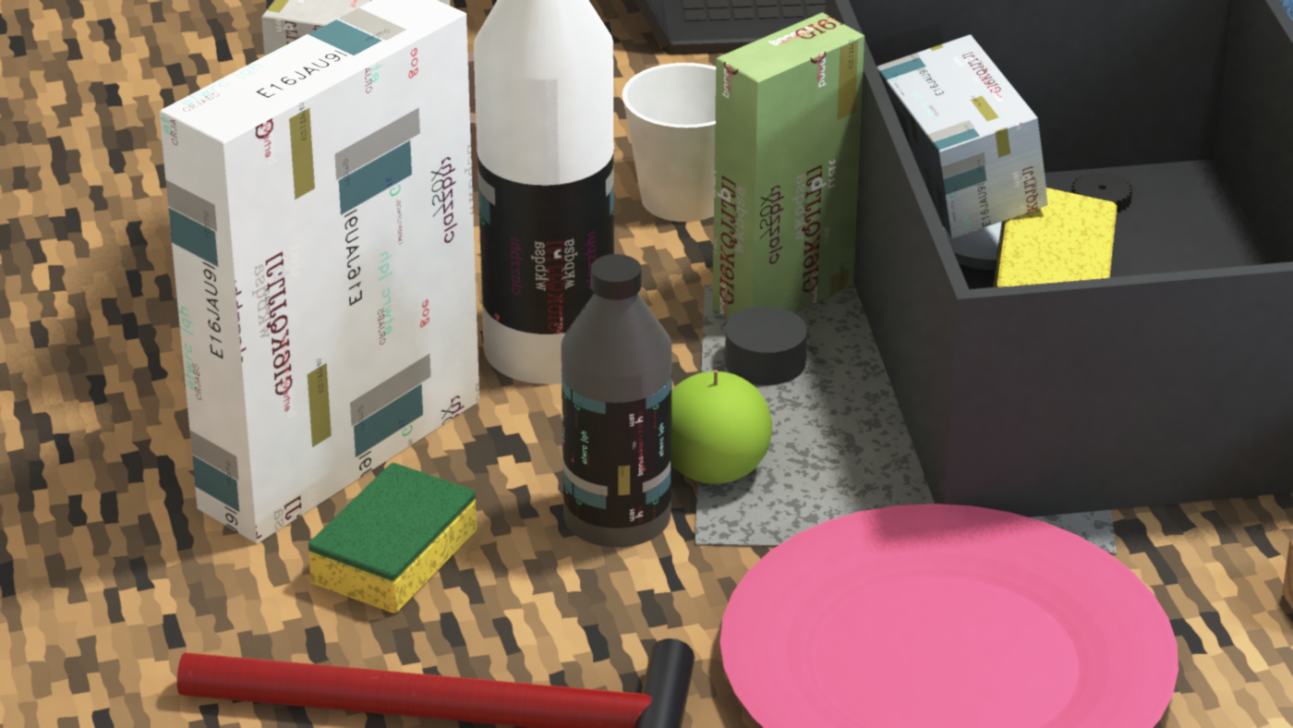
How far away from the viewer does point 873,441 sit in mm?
2154

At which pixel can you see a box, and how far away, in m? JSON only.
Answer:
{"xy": [968, 135], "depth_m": 2.214}

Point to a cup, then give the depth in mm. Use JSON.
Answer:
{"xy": [673, 139], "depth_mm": 2319}

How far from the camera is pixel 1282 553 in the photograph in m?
2.062

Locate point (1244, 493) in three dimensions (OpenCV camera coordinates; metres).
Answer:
(0.377, 0.082, 2.104)

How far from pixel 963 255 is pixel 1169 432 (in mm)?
269

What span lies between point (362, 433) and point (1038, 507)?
1.400ft

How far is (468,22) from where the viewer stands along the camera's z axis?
260.6cm

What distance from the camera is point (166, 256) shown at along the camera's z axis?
2.334m

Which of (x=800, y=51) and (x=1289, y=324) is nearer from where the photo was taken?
(x=1289, y=324)

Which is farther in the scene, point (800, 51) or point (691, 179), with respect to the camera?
point (691, 179)

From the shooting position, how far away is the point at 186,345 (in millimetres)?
2021

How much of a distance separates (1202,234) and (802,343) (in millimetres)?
334

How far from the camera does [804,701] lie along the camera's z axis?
6.332ft

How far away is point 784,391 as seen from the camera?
7.214ft

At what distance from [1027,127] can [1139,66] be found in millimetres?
193

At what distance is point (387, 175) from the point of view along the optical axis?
2.027 metres

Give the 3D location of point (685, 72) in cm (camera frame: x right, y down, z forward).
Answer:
(2.8, -20.8, 238.3)

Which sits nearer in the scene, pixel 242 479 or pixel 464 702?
pixel 464 702
